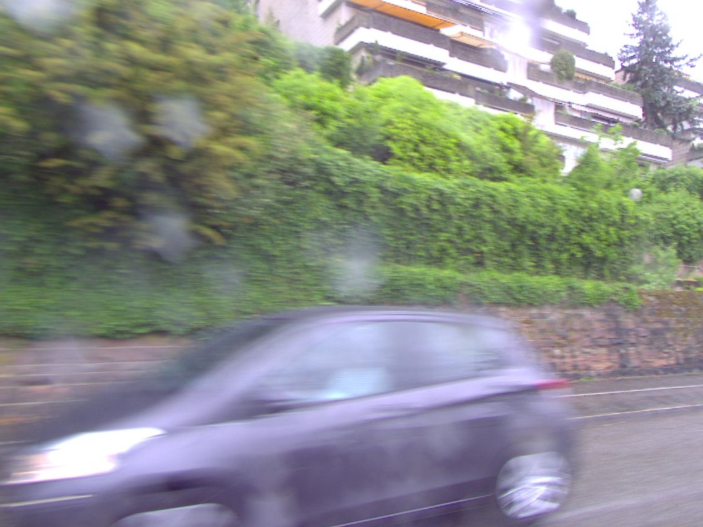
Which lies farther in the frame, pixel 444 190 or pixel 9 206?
pixel 444 190

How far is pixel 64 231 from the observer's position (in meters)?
8.50

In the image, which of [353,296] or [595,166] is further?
[595,166]

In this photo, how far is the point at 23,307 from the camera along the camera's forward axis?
25.6 ft

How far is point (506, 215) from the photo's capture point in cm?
1289

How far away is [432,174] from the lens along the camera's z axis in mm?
12125

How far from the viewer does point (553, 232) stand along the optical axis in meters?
13.7

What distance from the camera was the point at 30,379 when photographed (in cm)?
773

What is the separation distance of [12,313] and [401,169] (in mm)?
7739

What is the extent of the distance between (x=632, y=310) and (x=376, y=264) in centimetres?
693

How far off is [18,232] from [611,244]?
12622 mm

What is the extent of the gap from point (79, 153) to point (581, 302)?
33.2 ft

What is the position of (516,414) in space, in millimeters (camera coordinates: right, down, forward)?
(1113, 978, 4080)

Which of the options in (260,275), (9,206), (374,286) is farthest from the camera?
(374,286)

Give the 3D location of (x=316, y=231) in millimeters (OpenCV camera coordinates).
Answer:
(-586, -512, 10565)

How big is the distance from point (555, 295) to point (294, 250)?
18.9ft

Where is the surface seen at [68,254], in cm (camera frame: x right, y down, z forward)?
(-391, -11, 862)

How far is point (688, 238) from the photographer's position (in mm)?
18679

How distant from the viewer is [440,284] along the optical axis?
11231 mm

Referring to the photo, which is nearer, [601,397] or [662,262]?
[601,397]

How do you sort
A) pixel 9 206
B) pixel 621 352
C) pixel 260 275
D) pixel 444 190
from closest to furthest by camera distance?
pixel 9 206, pixel 260 275, pixel 444 190, pixel 621 352

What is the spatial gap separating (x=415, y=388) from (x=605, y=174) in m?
13.1

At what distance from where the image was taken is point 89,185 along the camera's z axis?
8.70 meters
